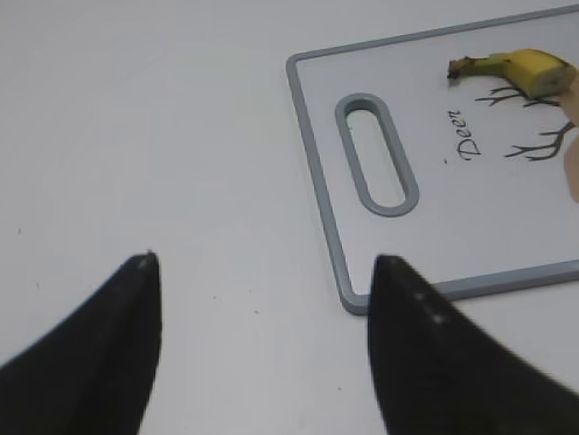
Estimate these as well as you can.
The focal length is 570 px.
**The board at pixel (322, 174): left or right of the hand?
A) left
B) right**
B) right

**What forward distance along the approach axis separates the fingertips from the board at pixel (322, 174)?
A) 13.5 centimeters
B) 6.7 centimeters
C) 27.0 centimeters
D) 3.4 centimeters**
C) 27.0 centimeters

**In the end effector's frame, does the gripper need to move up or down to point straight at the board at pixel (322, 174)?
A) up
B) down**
B) down

